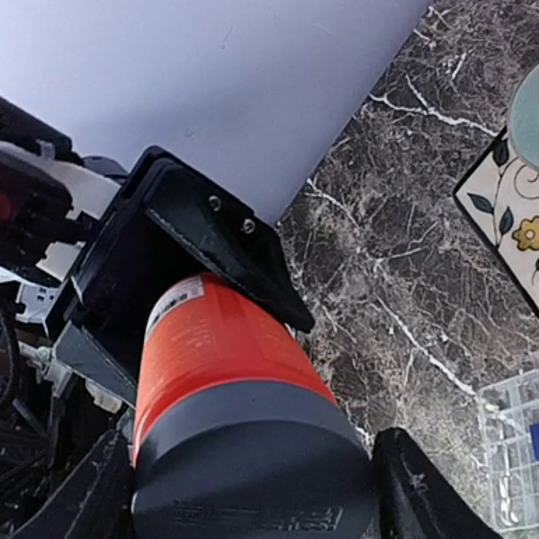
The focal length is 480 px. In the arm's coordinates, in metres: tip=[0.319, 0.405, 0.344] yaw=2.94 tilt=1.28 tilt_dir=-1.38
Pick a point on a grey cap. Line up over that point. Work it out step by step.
Grey cap: at (254, 478)
Going straight down, the gripper lands at: (254, 454)
Gap right in the image ≈ 0.008 m
Gap up in the image ≈ -0.006 m
Image right, in the arm's axes = (cos(yaw), sin(yaw)) = (cos(2.94), sin(2.94)) = (-0.980, 0.200)
Image up, in the arm's axes = (-sin(yaw), cos(yaw)) = (-0.200, -0.980)
Move = gap right × image right + gap up × image up = 0.008 × (-0.980, 0.200) + (-0.006) × (-0.200, -0.980) = (-0.007, 0.007) m
Goal = tip + move = (0.319, 0.405) + (-0.007, 0.007) = (0.312, 0.412) m
Length of the move = √((-0.007)² + 0.007²) = 0.010 m
Already lined up (within 0.02 m)? 0.010 < 0.02, so yes
